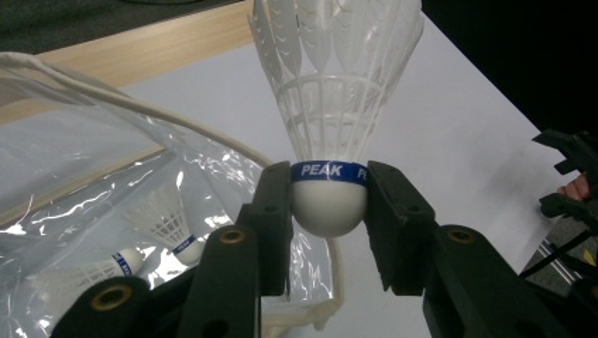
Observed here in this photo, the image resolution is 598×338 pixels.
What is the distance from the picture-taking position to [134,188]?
0.328 meters

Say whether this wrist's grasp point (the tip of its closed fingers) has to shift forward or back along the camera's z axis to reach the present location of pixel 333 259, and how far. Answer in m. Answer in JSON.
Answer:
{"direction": "forward", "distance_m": 0.028}

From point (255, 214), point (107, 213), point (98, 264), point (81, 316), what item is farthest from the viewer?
point (107, 213)

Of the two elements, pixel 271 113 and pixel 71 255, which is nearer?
pixel 71 255

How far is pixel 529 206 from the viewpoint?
1.572ft

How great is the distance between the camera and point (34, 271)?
0.907 feet

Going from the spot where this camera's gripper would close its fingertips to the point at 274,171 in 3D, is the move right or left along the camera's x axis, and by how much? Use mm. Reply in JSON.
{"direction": "left", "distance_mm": 19}

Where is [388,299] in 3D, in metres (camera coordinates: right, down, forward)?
(0.106, 0.154, 0.357)

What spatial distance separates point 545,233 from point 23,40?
156.7 centimetres

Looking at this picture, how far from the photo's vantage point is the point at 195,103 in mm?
391

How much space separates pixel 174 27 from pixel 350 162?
46.5 cm

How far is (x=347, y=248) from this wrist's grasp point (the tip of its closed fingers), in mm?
276

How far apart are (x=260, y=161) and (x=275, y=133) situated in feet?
0.833

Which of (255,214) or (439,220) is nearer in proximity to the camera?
(255,214)

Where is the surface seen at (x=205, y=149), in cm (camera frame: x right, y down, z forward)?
(-11.2, -2.2, 36.9)

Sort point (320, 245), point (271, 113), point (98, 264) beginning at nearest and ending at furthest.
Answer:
point (98, 264)
point (320, 245)
point (271, 113)

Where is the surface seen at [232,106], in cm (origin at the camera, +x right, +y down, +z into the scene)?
(-8.7, -8.2, 40.4)

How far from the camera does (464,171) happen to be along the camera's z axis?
0.472m

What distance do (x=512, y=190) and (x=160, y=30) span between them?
597mm

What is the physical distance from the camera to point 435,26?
0.611 m

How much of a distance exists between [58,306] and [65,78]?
181mm

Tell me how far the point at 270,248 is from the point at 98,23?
145.0 centimetres

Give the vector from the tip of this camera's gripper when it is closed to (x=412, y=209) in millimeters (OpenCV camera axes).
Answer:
(18, 4, -35)

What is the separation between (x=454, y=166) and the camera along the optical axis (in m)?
0.471

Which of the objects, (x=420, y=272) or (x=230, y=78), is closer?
(x=420, y=272)

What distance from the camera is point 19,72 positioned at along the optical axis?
0.605 feet

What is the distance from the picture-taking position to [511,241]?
0.441 metres
